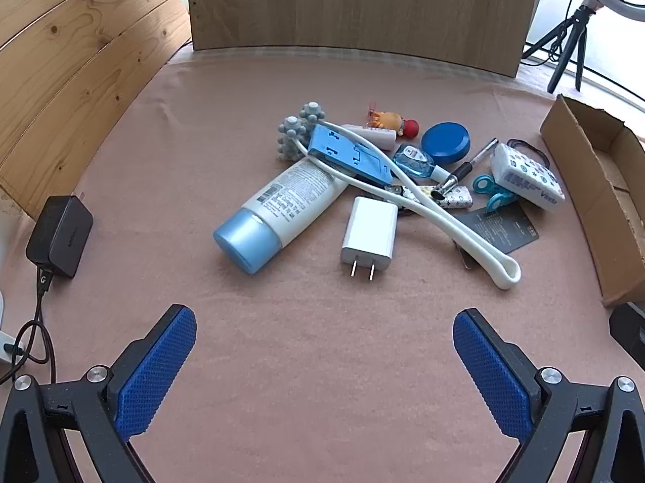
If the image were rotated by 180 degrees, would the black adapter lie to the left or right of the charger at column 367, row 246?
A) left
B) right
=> B
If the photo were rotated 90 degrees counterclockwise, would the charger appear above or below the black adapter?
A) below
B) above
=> B
